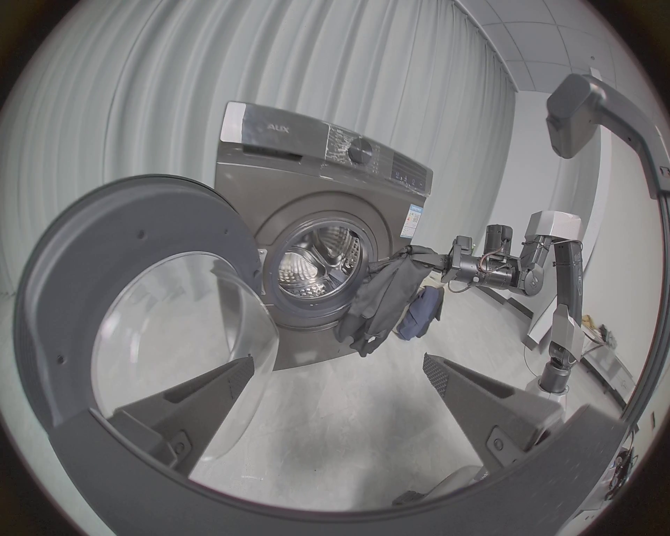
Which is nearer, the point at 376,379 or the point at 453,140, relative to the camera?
the point at 376,379

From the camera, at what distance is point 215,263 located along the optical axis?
0.752ft

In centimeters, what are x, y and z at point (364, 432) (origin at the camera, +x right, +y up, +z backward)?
(11.0, -60.5, -51.4)

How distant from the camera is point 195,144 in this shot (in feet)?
1.848

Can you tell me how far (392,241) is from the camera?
0.574 m

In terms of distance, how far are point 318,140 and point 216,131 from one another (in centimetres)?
62.3

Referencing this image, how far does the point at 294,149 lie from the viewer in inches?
12.58

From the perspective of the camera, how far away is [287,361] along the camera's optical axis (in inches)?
26.07

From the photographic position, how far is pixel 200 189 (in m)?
0.169

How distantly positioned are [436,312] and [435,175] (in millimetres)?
1023

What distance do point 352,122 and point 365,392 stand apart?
129.8 cm

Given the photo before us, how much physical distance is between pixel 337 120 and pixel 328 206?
72.1cm

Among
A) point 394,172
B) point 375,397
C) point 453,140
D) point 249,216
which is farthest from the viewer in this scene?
point 453,140

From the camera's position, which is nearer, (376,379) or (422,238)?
(376,379)

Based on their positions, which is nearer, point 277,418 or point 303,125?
point 303,125

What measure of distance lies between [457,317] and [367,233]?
141.8 centimetres

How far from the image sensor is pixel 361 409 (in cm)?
60.0

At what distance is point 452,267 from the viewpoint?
306mm

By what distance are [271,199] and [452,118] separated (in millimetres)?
1585

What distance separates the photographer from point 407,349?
948mm

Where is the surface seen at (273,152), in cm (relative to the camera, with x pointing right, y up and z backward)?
(-12.3, 23.2, -31.7)

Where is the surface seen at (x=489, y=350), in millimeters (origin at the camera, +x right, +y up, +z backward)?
(1188, -636, -1048)

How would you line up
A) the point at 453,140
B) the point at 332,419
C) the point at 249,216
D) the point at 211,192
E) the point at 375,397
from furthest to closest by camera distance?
the point at 453,140
the point at 375,397
the point at 332,419
the point at 249,216
the point at 211,192
